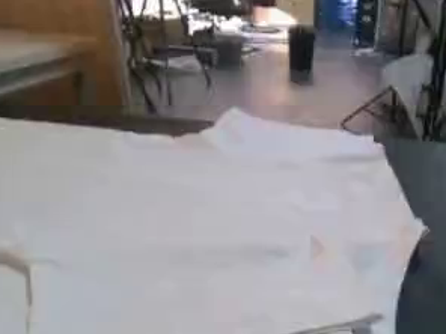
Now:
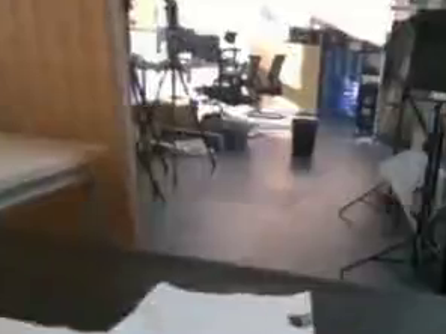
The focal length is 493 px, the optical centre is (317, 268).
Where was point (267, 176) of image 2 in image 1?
[265, 91]
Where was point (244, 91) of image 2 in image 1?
[236, 1]
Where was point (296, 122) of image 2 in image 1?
[292, 33]
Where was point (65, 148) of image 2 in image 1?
[51, 39]
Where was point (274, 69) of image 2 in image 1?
out of view
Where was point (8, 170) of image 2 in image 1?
out of view
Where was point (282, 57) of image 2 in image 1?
out of view
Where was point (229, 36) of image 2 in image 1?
out of view
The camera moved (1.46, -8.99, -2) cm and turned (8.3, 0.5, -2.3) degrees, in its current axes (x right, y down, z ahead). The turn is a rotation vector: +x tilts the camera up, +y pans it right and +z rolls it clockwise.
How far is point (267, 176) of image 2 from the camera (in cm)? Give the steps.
Same point in image 1: (265, 91)
Lens distortion: small
Without the rotation = (265, 91) rotated by (-8.3, -0.5, 2.3) degrees = (268, 166)
Disparity in y = 166 - 176 = -10 px
Pixels from centre = 166 - 268 = -102 px
Depth = (focal length * move down - pixels from centre * move ahead) / disparity = (493 * (-8.99) - (-102) * (-2)) / (-10) = (-4432.07 - 204) / (-10) = -4636.07 / (-10) = 463.6 cm
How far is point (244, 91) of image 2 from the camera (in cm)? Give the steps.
Same point in image 1: (236, 1)
Lens distortion: small
Without the rotation = (236, 1) rotated by (-8.3, -0.5, 2.3) degrees = (246, 84)
Disparity in y = 84 - 91 = -7 px, too small to triangulate
Depth ≈ 602.3 cm
